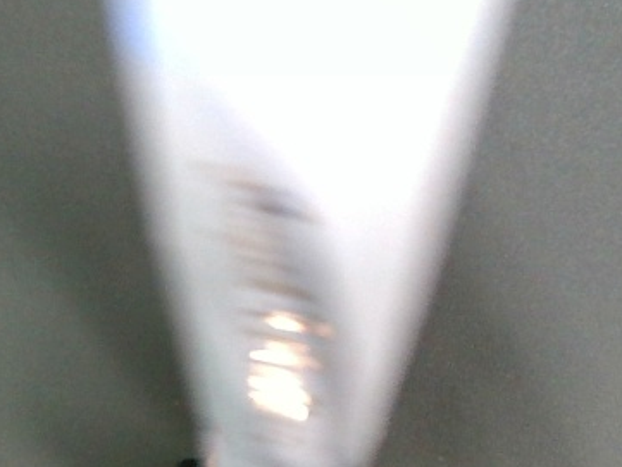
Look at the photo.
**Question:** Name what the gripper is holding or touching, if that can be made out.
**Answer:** Can't tell from this view

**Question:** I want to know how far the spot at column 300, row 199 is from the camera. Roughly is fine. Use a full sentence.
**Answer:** Seen from the camera, the spot at column 300, row 199 lies at a depth of 10 cm.

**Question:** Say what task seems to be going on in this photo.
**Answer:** Unclear; the view is too blurry

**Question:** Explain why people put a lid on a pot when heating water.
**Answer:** A lid traps heat and steam, so the water boils sooner.

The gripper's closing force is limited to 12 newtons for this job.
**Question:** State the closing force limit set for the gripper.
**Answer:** 12 newtons

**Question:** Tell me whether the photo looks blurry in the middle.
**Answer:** Yes, the middle of the photo is blurry.

